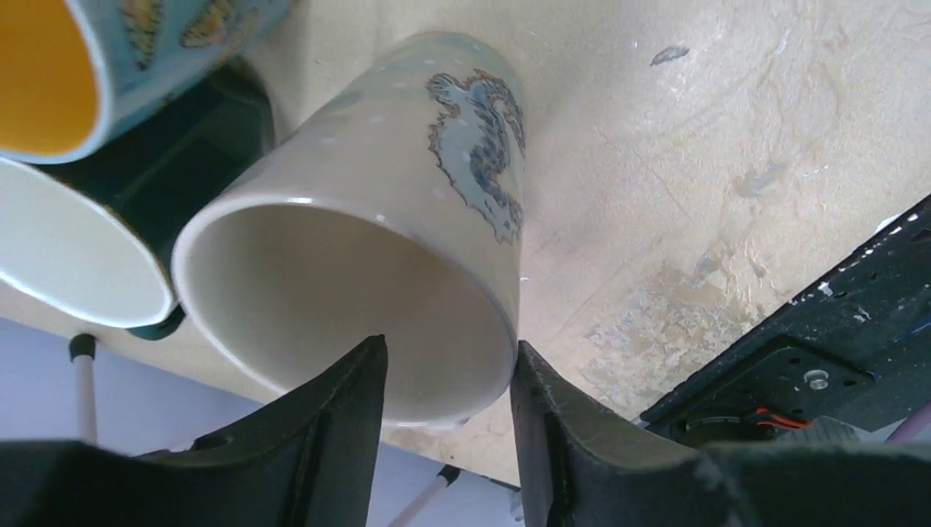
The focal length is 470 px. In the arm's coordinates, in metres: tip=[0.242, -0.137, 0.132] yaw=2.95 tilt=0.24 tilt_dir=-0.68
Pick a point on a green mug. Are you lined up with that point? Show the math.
Green mug: at (94, 211)
Spot straight below the gripper: (459, 306)
Offset right in the image ~ -0.121 m
Offset up in the image ~ 0.026 m
Image right, in the arm's axes = (cos(yaw), sin(yaw)) = (cos(2.95), sin(2.95)) = (-0.982, 0.190)
Image up, in the arm's axes = (-sin(yaw), cos(yaw)) = (-0.190, -0.982)
Move = offset right * image right + offset up * image up = -0.121 * (-0.982, 0.190) + 0.026 * (-0.190, -0.982) = (0.114, -0.049) m
New position = tip + move = (0.242, -0.137) + (0.114, -0.049) = (0.356, -0.186) m
Distance to move = sqrt(0.114**2 + (-0.049)**2) = 0.124 m
Lined up (within 0.02 m)? 0.124 >= 0.02, so no
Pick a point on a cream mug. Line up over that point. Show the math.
Cream mug: at (354, 244)
Spot straight below the gripper: (459, 306)
Offset right in the image ~ -0.045 m
Offset up in the image ~ 0.003 m
Image right, in the arm's axes = (cos(yaw), sin(yaw)) = (cos(2.95), sin(2.95)) = (-0.982, 0.190)
Image up, in the arm's axes = (-sin(yaw), cos(yaw)) = (-0.190, -0.982)
Move = offset right * image right + offset up * image up = -0.045 * (-0.982, 0.190) + 0.003 * (-0.190, -0.982) = (0.044, -0.011) m
New position = tip + move = (0.242, -0.137) + (0.044, -0.011) = (0.286, -0.148) m
Distance to move = sqrt(0.044**2 + (-0.011)**2) = 0.045 m
Lined up before moving (within 0.02 m)? 0.045 >= 0.02, so no
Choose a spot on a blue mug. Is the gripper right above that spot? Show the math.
Blue mug: at (104, 57)
Spot straight below the gripper: (459, 306)
Offset right in the image ~ -0.081 m
Offset up in the image ~ 0.080 m
Image right, in the arm's axes = (cos(yaw), sin(yaw)) = (cos(2.95), sin(2.95)) = (-0.982, 0.190)
Image up, in the arm's axes = (-sin(yaw), cos(yaw)) = (-0.190, -0.982)
Move = offset right * image right + offset up * image up = -0.081 * (-0.982, 0.190) + 0.080 * (-0.190, -0.982) = (0.064, -0.094) m
New position = tip + move = (0.242, -0.137) + (0.064, -0.094) = (0.306, -0.231) m
Distance to move = sqrt(0.064**2 + (-0.094)**2) = 0.114 m
Lined up (within 0.02 m)? 0.114 >= 0.02, so no
